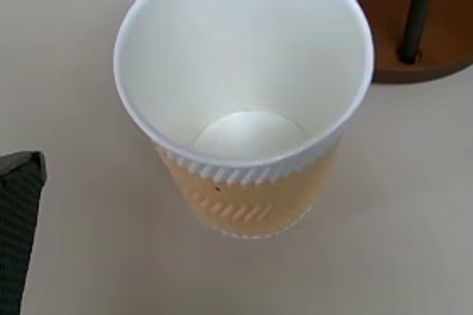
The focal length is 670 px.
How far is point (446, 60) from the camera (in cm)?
25.7
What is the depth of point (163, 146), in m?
0.174
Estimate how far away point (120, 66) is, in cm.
18.2
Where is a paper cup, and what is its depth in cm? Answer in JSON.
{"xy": [245, 93], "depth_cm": 24.3}
